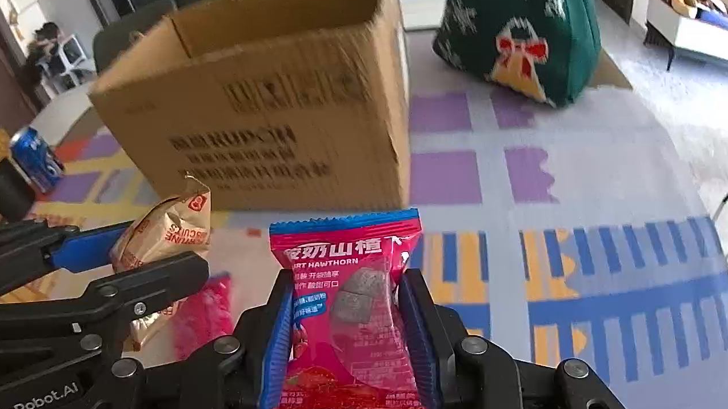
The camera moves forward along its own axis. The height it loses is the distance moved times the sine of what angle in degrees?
49
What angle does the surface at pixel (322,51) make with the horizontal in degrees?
89
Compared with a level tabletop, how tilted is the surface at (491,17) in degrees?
83
